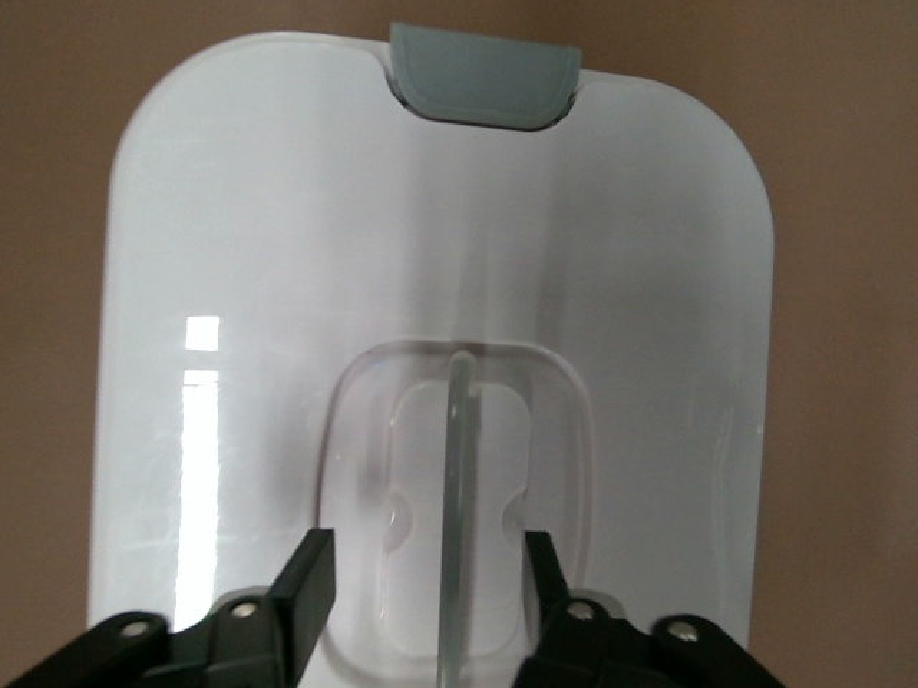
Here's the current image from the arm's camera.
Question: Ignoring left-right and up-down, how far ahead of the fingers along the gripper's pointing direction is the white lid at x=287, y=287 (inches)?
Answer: 1.4

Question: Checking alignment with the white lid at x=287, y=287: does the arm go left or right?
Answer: left

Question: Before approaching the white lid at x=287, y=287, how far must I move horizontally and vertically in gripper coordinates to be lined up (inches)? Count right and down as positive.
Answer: [-2.0, -3.2]

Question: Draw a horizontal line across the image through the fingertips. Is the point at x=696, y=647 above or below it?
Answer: below

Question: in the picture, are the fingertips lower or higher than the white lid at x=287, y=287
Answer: lower

